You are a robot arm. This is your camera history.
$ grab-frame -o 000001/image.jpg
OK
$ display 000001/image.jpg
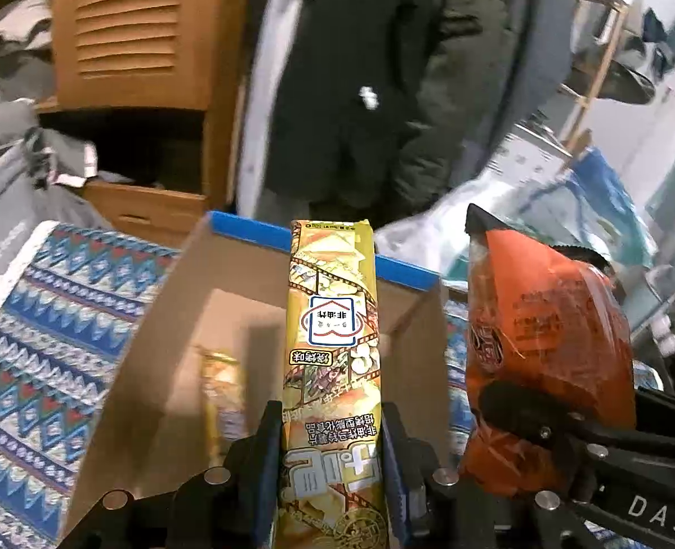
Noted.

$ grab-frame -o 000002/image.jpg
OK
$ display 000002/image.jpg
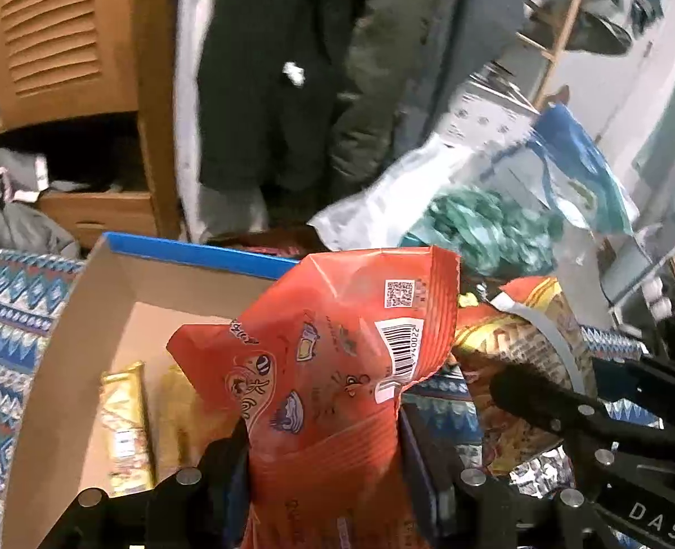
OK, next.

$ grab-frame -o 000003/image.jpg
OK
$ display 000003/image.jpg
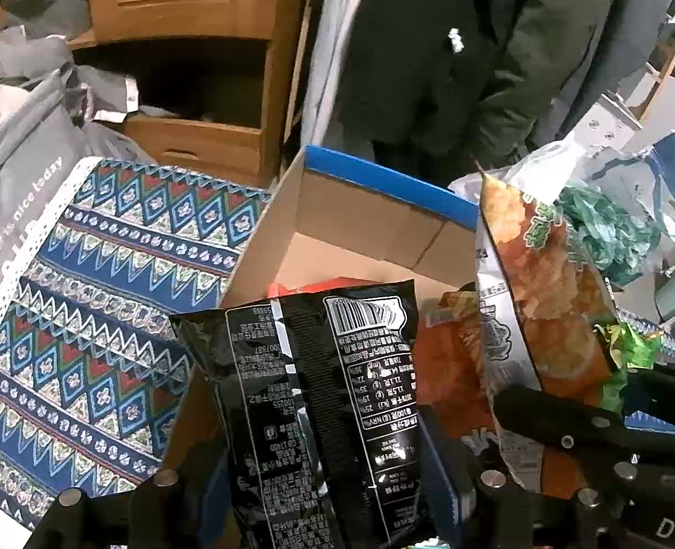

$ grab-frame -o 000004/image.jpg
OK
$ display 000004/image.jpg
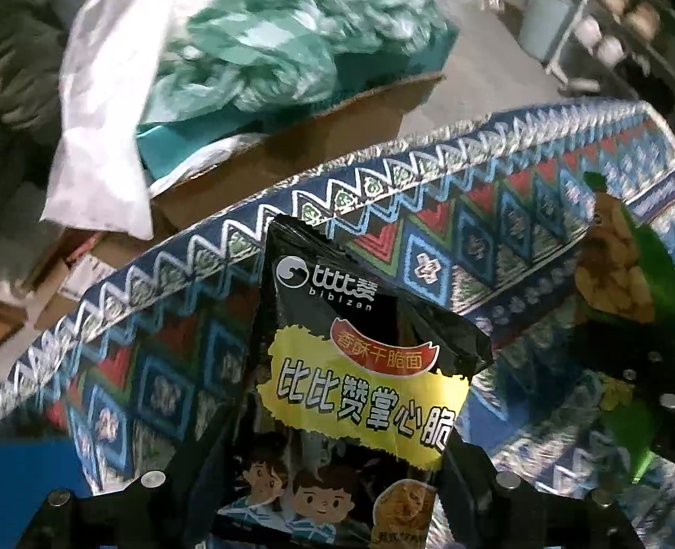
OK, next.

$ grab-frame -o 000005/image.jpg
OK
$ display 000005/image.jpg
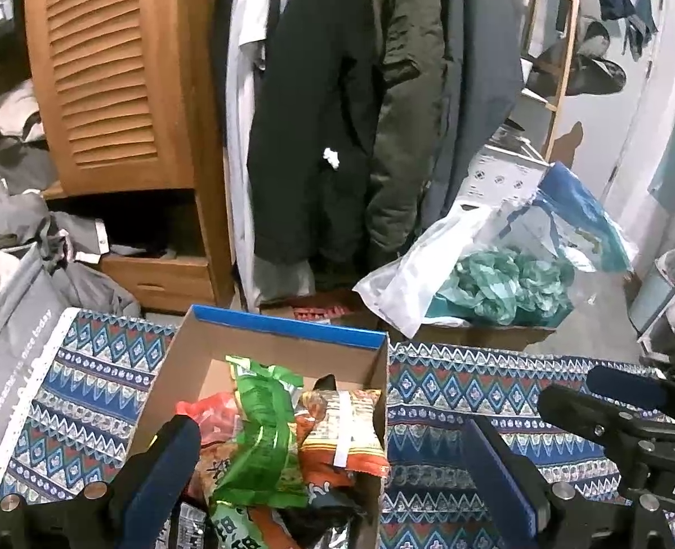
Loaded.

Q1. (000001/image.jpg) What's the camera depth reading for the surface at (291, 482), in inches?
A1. 3.5

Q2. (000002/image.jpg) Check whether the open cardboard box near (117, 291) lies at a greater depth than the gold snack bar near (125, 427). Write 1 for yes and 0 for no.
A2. 1

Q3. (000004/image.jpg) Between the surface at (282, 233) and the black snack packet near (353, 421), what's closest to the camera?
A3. black snack packet near (353, 421)

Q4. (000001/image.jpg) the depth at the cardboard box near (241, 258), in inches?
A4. 13.2

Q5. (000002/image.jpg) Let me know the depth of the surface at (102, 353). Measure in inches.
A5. 10.7

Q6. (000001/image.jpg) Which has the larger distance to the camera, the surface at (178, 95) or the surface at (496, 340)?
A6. surface at (178, 95)

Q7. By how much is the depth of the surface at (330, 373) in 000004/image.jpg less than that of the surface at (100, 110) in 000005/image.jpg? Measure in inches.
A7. 16.9

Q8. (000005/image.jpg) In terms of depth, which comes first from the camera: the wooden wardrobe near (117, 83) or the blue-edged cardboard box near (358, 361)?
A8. blue-edged cardboard box

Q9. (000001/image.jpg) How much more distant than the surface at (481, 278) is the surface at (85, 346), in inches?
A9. 6.4

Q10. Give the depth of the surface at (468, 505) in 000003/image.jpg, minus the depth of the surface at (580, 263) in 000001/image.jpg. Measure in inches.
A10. -2.0

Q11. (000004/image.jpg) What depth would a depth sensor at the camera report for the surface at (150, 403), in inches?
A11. 5.2

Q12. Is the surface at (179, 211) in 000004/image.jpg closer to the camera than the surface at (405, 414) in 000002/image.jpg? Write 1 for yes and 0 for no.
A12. 0

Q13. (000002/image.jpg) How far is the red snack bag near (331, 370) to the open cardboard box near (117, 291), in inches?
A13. 11.6

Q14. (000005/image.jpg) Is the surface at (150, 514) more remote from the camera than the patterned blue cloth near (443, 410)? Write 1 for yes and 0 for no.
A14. 0

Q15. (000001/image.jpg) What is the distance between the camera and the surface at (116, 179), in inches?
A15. 29.2

